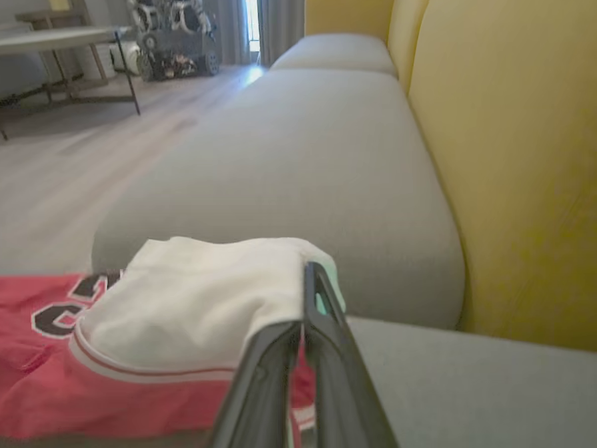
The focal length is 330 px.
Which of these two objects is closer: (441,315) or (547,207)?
(547,207)

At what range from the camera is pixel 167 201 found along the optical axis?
50.5 cm

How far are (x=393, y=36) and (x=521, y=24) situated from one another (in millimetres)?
1686

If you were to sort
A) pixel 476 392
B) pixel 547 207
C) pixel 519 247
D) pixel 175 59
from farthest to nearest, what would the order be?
pixel 175 59
pixel 519 247
pixel 547 207
pixel 476 392

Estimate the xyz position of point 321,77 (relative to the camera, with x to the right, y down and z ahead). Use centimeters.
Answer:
(8.0, -51.4, 118.8)

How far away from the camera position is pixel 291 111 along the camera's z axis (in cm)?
83.9

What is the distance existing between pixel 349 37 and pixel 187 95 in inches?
47.37

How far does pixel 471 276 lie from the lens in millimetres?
458

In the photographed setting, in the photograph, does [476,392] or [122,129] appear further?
[122,129]

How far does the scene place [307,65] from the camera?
1.504m

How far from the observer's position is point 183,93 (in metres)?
2.531

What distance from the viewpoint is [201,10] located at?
286.5cm

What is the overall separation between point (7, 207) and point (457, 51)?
5.013 ft

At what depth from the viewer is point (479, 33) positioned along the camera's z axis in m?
0.573

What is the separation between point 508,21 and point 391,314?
1.459ft

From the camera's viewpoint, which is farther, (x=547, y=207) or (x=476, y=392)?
(x=547, y=207)

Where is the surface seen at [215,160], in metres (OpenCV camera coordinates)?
(-0.151, -0.114, 0.602)

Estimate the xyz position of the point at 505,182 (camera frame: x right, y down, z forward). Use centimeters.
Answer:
(25.3, -5.0, 40.2)

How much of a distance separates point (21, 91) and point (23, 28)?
44.6 cm

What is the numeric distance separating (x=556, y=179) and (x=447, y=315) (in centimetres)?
22.2

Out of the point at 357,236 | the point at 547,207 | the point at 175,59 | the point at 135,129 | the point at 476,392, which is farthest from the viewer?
the point at 175,59

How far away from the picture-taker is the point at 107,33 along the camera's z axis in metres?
1.849

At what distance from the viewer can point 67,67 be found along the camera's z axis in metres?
2.518
